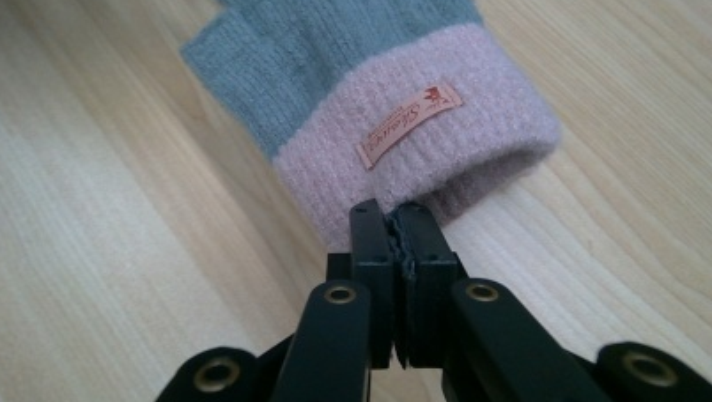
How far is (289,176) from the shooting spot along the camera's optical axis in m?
0.121

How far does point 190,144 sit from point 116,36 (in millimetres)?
69

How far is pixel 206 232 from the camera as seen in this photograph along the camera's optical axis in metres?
0.159

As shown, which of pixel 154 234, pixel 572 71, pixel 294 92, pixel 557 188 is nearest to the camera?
pixel 294 92

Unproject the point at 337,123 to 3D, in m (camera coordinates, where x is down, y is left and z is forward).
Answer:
(-0.024, 0.006, 0.120)

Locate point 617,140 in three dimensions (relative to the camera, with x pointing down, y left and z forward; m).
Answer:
(-0.030, -0.130, 0.192)

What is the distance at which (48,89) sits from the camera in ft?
0.563

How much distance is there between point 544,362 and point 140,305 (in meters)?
0.146

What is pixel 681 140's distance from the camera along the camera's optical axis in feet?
0.641

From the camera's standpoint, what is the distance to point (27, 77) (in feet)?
0.566

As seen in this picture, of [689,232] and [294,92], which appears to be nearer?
[294,92]

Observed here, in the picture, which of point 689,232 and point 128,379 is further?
point 689,232

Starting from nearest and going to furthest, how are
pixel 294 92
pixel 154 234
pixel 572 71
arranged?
pixel 294 92, pixel 154 234, pixel 572 71

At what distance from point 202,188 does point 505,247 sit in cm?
13.4

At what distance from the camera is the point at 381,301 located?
7.6 centimetres

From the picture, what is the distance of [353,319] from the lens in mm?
63

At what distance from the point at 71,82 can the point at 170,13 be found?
57 millimetres

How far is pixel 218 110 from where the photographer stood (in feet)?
0.576

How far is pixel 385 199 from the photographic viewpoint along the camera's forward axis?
0.350 ft

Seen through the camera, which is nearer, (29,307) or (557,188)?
(29,307)

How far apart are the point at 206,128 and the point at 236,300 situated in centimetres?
7.7

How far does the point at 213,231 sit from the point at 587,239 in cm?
16.5

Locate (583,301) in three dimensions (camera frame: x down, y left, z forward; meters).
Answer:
(0.044, -0.099, 0.167)
